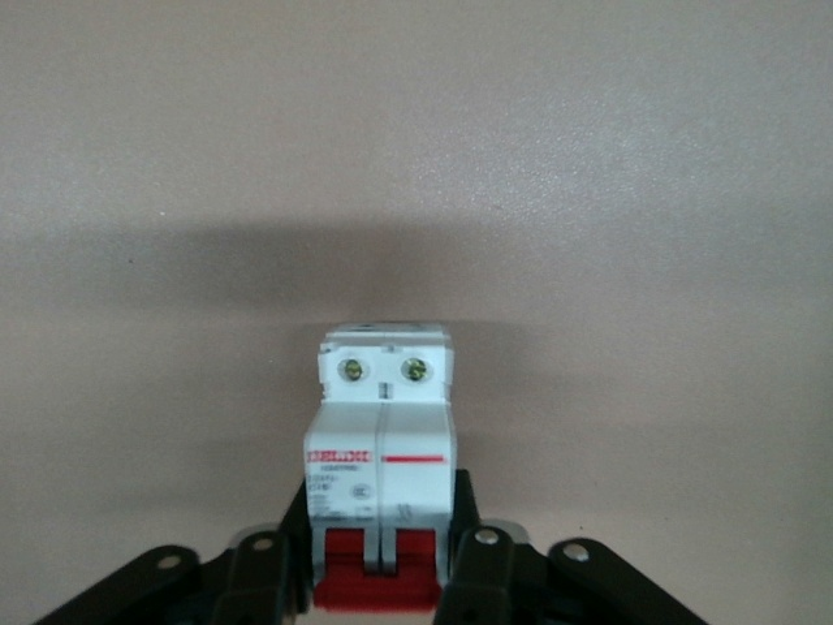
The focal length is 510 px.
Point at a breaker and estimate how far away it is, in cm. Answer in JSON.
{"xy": [380, 443], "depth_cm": 12.7}
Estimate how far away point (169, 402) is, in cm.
18.6
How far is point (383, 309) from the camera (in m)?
0.18
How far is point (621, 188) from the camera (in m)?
0.17
